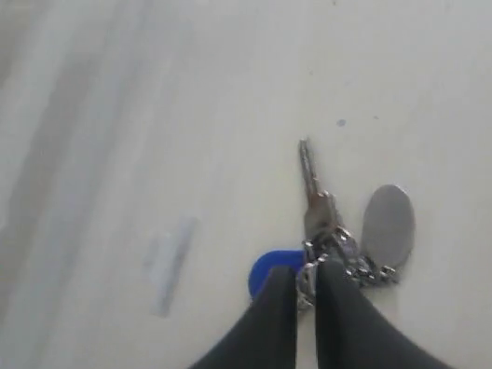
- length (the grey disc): 39 millimetres.
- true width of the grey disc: 23 millimetres.
